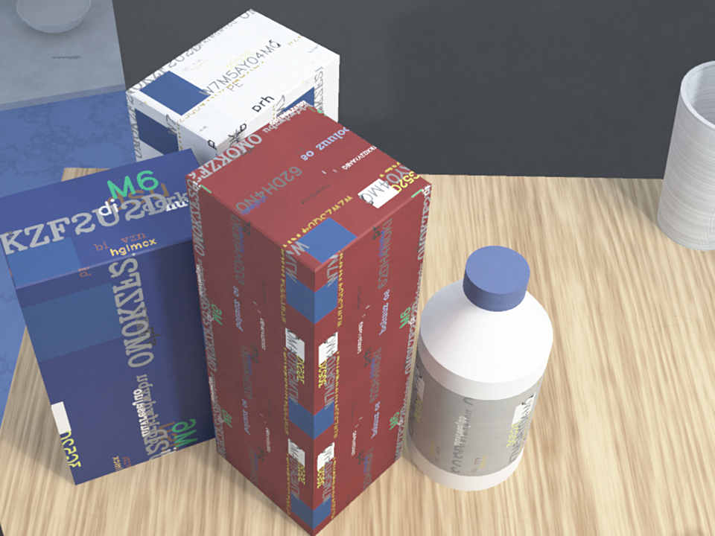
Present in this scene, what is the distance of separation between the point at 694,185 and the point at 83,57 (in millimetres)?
1663

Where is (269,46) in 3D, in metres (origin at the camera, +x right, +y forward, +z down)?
(-0.045, 0.570, -0.115)

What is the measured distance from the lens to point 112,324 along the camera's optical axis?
508 millimetres

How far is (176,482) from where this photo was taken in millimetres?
593

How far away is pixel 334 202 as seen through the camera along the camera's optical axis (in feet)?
1.443

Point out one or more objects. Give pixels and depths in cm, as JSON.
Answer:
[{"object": "bottle", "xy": [477, 373], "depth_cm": 51.9}]

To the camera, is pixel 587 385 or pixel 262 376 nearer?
pixel 262 376

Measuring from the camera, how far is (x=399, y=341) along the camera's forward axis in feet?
1.690

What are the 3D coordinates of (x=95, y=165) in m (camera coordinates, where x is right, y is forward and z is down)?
(-0.465, 1.948, -0.182)

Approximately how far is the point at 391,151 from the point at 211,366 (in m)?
0.588

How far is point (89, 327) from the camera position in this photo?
19.82 inches

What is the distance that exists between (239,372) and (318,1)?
1.724ft

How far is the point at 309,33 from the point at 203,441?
0.490 m

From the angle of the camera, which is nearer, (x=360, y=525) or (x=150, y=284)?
(x=150, y=284)

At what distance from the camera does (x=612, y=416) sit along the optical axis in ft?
2.069

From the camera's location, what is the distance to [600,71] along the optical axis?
3.354ft

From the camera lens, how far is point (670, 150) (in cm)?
69.1
